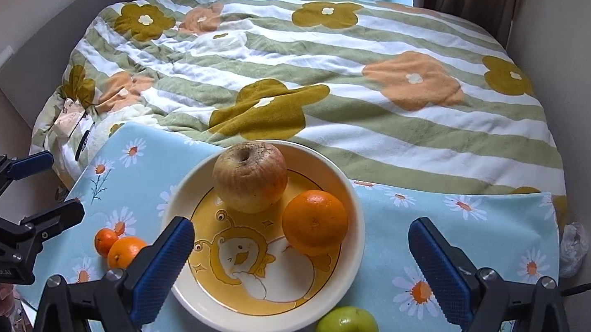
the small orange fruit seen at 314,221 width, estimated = 0.057 m
